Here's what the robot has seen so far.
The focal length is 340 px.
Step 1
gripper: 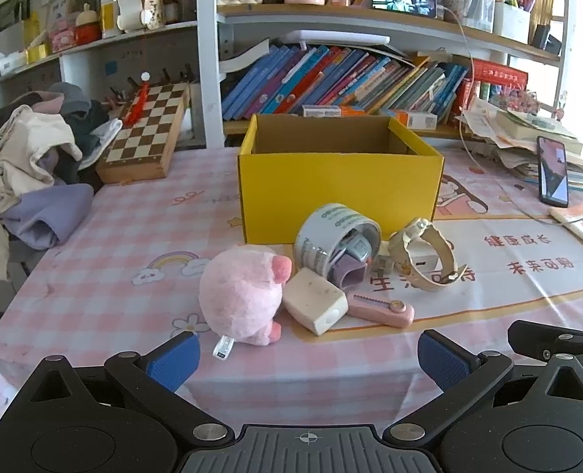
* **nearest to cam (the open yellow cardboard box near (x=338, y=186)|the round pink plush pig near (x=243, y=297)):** the round pink plush pig
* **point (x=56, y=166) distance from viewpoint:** 50.2 cm
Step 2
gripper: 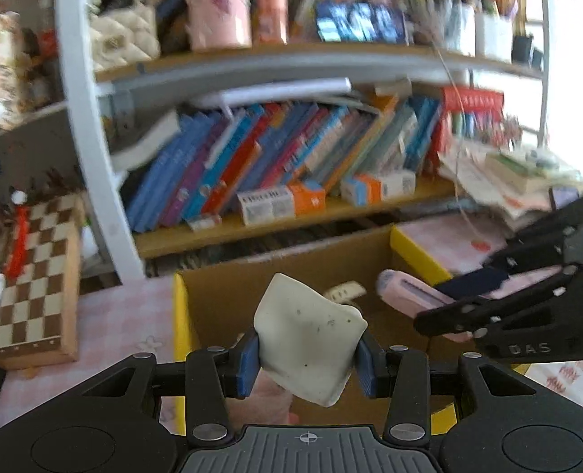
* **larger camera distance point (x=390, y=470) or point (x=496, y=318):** point (x=496, y=318)
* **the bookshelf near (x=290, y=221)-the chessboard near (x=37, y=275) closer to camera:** the chessboard
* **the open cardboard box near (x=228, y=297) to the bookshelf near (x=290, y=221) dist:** 26.1 cm
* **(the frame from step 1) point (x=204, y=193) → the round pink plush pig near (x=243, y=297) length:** 32.7 cm
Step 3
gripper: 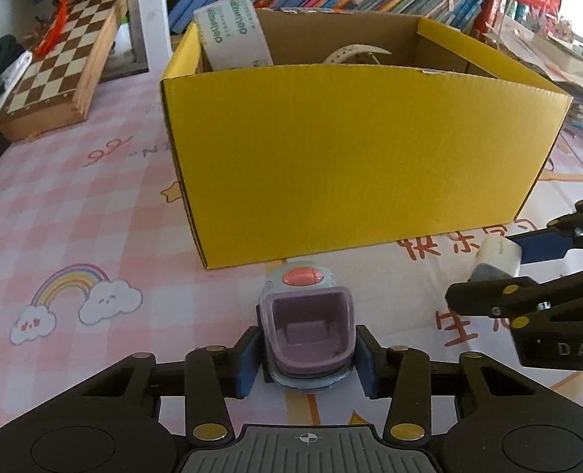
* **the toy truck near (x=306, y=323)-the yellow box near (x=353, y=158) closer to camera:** the toy truck
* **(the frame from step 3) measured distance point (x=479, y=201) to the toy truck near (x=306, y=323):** 15.0 cm
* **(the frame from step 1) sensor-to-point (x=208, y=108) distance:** 69.2 cm
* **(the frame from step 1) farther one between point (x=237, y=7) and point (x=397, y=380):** point (x=237, y=7)
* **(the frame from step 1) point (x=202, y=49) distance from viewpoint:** 61.5 cm
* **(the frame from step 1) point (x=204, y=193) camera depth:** 53.7 cm
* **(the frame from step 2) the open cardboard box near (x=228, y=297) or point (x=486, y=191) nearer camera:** the open cardboard box near (x=228, y=297)
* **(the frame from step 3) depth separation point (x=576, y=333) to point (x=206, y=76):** 4.2 cm
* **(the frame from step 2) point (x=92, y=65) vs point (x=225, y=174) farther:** point (x=225, y=174)
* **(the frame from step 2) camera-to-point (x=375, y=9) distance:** 45.1 cm
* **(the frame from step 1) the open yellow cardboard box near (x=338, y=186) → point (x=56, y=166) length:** 50.9 cm
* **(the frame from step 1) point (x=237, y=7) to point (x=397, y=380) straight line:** 72.2 cm
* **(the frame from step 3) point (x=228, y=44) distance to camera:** 21.5 cm
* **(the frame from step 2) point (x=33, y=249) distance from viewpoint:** 39.7 cm
